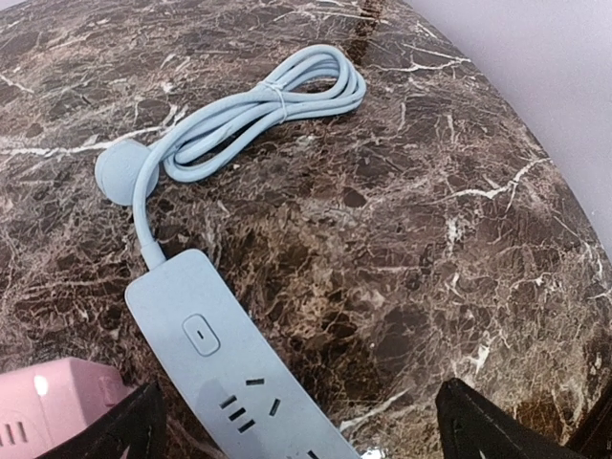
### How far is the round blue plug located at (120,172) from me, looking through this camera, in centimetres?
15.9 centimetres

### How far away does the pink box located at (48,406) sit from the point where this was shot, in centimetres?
7.6 centimetres

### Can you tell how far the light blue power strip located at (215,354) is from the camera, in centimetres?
12.8 centimetres

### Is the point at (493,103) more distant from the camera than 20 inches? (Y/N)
N

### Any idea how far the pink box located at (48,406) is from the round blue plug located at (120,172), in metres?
0.123 metres

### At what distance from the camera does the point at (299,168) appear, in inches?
8.5 inches

